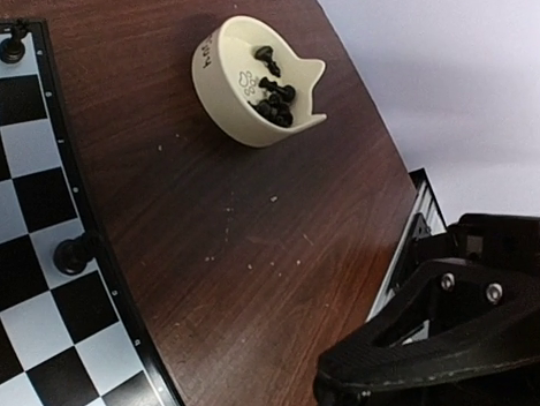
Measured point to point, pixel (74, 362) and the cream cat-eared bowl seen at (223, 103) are 23 centimeters apart.
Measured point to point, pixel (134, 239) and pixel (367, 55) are 58 centimeters apart.
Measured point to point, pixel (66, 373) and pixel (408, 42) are 68 centimeters apart.
